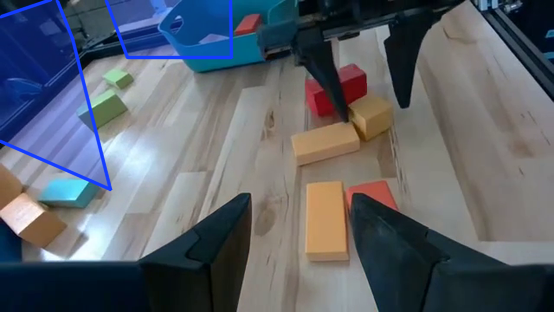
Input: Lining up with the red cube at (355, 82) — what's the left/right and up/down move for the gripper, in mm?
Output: That's 67 millimeters right and 30 millimeters up.
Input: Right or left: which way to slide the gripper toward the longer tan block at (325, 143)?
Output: Confirmed: right.
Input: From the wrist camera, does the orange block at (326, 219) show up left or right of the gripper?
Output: Should be right.
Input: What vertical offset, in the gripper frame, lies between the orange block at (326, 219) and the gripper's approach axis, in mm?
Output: You need 59 millimeters down.
